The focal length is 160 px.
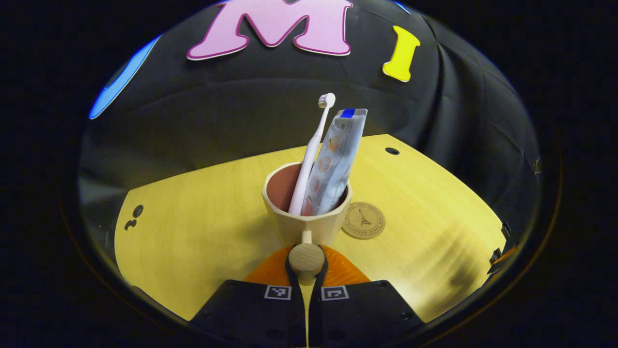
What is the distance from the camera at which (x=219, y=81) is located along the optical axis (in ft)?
0.699

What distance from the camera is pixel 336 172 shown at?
5.33 inches

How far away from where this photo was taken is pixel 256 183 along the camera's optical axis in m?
0.333

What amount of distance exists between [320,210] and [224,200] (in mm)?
235

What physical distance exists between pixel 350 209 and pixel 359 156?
0.757ft

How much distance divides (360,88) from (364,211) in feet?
1.243

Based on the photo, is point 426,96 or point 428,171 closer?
point 428,171

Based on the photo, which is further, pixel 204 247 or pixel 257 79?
pixel 257 79

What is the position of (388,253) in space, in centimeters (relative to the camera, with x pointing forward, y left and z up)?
(19.9, -12.9, -14.0)

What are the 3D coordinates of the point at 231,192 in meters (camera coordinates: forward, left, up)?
(0.304, 0.168, -0.037)

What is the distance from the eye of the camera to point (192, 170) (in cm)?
35.6

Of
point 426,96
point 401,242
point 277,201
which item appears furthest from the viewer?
point 426,96

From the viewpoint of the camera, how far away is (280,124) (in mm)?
371

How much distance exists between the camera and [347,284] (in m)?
0.074

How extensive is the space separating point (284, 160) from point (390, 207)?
29.6cm

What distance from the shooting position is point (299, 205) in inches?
5.94

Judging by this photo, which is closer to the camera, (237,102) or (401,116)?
(237,102)

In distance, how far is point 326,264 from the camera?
100 mm

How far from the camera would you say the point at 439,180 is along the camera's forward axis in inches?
14.27

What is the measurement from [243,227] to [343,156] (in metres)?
0.214

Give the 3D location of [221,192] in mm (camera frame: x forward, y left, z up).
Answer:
(303, 194, -37)

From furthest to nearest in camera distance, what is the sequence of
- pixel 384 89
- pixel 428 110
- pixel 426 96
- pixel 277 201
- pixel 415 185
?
pixel 428 110
pixel 426 96
pixel 384 89
pixel 415 185
pixel 277 201

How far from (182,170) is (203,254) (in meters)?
0.296
